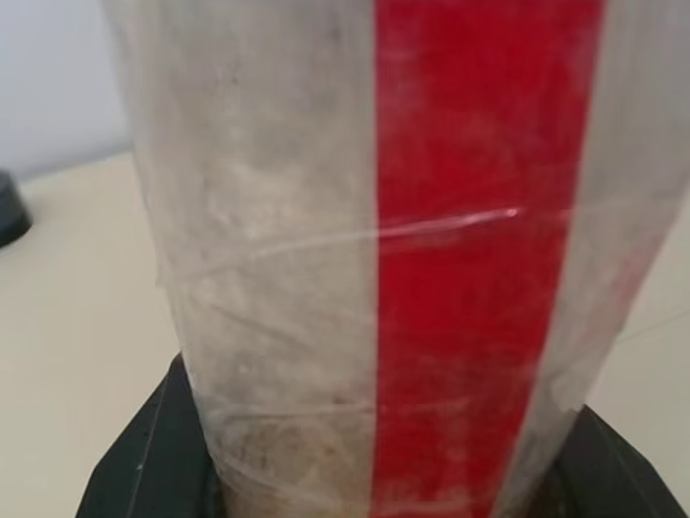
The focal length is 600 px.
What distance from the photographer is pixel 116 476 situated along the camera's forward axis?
0.196 feet

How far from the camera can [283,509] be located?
2.36 inches

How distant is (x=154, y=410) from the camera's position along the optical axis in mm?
69

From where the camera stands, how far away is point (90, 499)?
58 mm

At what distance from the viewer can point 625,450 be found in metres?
0.069

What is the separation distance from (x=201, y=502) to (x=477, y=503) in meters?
0.028

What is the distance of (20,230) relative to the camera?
40.5cm

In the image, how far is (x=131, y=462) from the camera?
6.1 cm

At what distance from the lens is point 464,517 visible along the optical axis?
0.197 feet

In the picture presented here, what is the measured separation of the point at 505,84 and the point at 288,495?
0.148 ft

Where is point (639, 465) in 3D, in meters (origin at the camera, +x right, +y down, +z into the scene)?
(0.033, 0.023, 0.068)

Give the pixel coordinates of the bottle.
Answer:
[423, 221]

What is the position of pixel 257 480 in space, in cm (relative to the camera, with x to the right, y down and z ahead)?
(-0.9, 2.3, 6.0)
